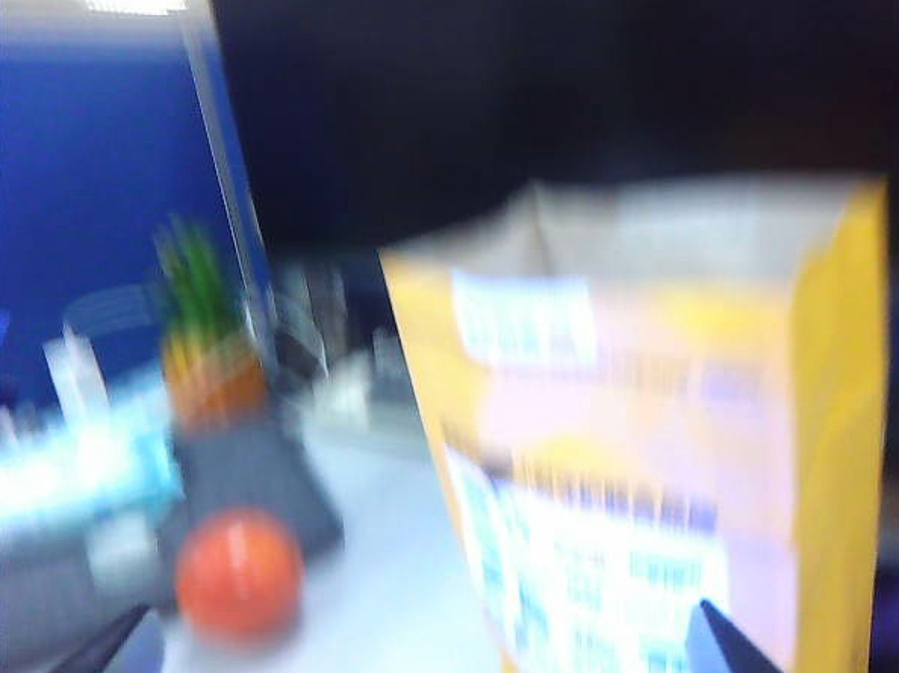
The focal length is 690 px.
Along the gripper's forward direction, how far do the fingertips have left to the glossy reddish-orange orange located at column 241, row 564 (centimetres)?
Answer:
Roughly 22.8 centimetres.
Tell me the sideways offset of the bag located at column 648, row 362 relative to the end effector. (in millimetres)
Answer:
50 millimetres right or so.
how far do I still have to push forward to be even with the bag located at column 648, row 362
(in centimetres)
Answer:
About 9.5 centimetres, forward only.
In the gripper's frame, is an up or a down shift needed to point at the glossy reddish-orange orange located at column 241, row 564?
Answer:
It's down.
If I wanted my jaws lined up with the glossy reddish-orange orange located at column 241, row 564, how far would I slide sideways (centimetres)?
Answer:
Estimate: 15.0 centimetres left.
